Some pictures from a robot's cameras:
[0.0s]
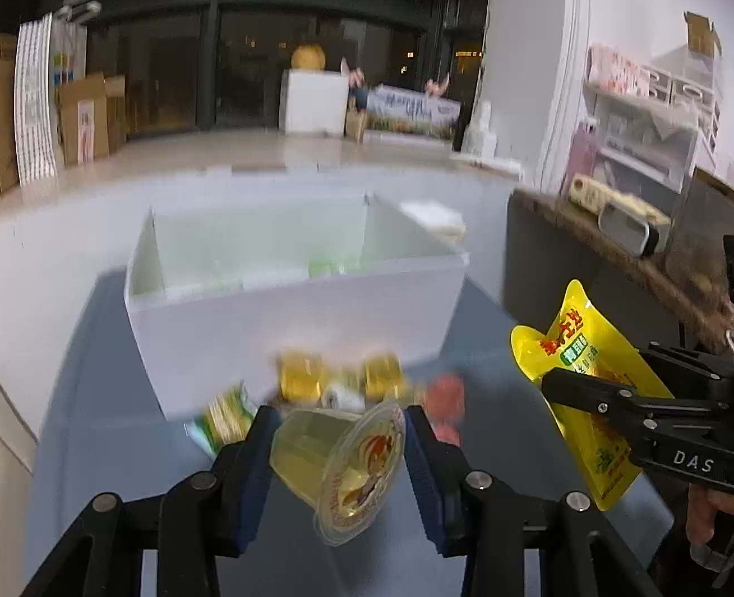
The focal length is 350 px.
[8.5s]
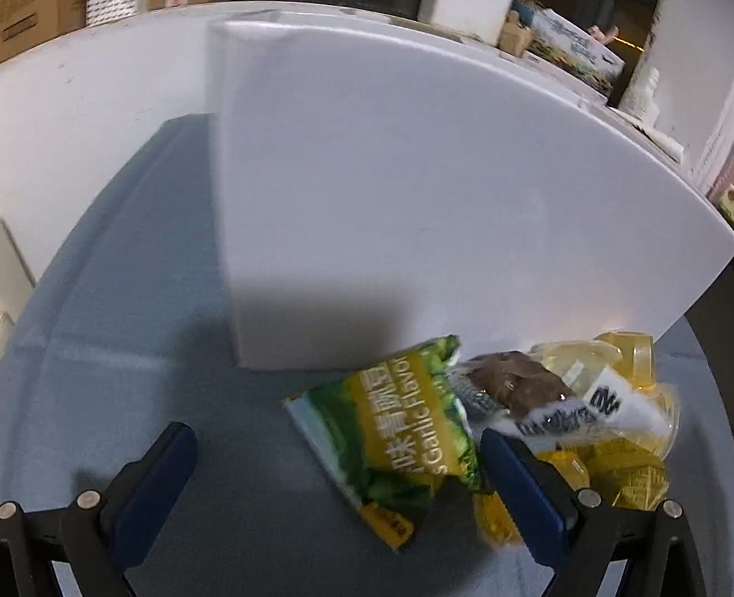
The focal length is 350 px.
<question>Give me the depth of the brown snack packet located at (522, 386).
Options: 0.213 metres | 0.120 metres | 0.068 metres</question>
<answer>0.120 metres</answer>
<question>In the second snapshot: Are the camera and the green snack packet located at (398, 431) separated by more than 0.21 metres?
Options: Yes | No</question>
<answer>No</answer>
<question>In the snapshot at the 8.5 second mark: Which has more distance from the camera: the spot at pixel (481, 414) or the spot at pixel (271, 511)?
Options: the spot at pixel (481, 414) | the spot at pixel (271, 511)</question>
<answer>the spot at pixel (481, 414)</answer>
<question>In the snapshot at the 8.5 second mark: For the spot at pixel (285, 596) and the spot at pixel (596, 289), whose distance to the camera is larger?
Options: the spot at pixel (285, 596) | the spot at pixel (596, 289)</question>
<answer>the spot at pixel (596, 289)</answer>
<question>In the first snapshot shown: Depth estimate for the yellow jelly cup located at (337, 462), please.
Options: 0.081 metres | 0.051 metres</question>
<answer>0.081 metres</answer>
